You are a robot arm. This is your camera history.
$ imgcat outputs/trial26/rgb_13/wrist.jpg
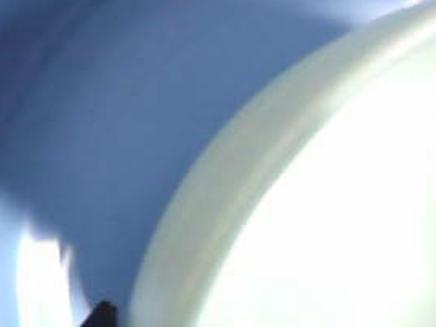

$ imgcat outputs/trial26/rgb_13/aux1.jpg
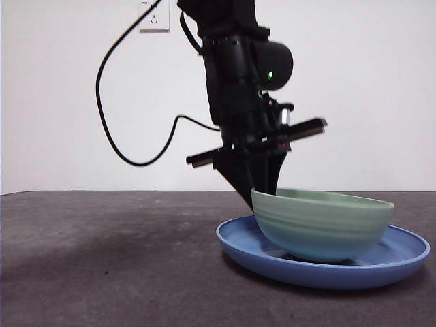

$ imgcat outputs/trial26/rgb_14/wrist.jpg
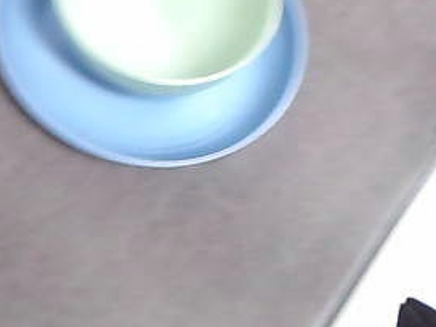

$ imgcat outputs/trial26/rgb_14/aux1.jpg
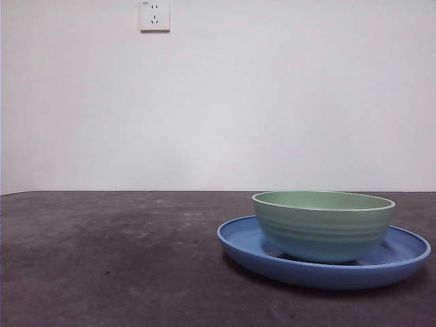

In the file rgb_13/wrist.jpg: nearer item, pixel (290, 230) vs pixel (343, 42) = Pixel (343, 42).
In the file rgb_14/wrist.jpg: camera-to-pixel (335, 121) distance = 19 in.
